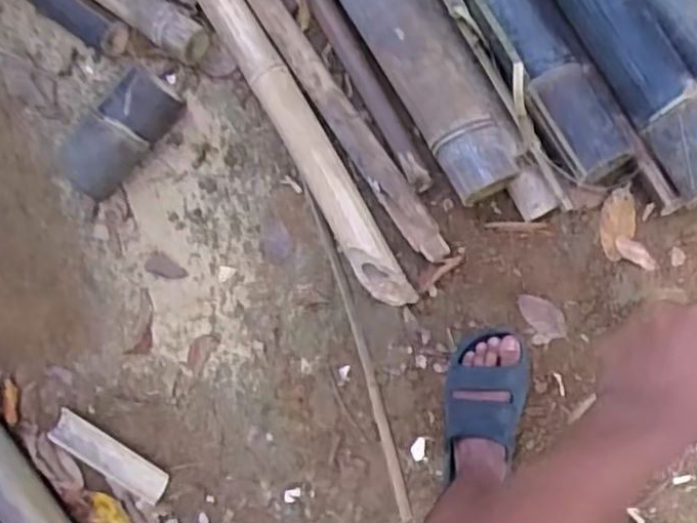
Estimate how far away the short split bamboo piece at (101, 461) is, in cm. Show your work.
Endpoints: (56, 423), (164, 493)
True size ≈ 21.7 cm
Size in pixels = √((164 - 56)² + (493 - 423)²) = 129 px
Focal length ≈ 740 px
Depth = focal length × true size / size in pixels = 740 × 21.7 / 129 = 124.5 cm
